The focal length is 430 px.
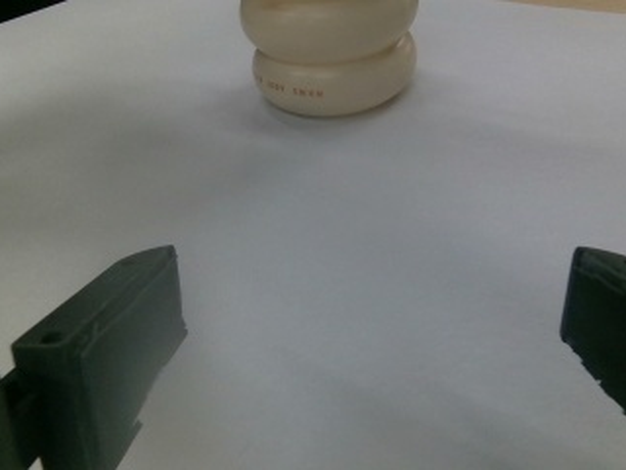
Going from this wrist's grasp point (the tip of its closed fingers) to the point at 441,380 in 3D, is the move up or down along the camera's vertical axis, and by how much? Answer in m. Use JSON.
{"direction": "down", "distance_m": 0.039}

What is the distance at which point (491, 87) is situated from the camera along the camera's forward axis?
0.840 ft

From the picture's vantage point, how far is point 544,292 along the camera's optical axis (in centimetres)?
14.8

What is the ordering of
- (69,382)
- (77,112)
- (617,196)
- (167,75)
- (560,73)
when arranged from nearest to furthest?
(69,382), (617,196), (560,73), (77,112), (167,75)

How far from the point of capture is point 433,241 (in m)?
0.173

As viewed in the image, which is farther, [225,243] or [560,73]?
[560,73]

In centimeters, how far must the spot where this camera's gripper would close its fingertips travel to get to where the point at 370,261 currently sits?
5.9

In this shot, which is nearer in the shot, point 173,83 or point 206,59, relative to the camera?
point 173,83

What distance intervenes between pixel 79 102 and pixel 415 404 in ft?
1.016

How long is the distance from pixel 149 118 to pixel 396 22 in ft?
0.544

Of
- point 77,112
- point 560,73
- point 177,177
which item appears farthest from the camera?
point 77,112

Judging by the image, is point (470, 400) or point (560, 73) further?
point (560, 73)

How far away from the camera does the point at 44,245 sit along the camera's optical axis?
0.671 feet

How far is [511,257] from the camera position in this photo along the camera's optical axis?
16.2 centimetres

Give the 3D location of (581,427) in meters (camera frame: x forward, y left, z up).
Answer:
(0.116, -0.076, -0.054)

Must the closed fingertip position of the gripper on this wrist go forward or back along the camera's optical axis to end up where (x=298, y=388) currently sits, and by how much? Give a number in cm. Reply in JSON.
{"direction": "forward", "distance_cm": 2.5}

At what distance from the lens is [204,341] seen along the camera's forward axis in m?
0.154

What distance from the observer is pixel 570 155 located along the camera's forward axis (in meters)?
0.200

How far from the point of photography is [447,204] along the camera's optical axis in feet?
0.614

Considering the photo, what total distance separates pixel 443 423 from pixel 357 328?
4.2 cm

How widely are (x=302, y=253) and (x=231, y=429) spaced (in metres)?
0.073

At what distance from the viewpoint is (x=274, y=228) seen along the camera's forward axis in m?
0.192

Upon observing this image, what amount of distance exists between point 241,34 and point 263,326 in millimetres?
304

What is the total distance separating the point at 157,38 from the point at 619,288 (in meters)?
0.422

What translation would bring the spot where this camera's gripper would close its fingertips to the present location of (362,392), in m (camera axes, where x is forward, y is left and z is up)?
(0.021, -0.002, -0.043)

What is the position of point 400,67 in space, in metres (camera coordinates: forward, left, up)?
(0.241, -0.050, 0.096)

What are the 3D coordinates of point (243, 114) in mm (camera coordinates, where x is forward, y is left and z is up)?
(270, 43, 76)
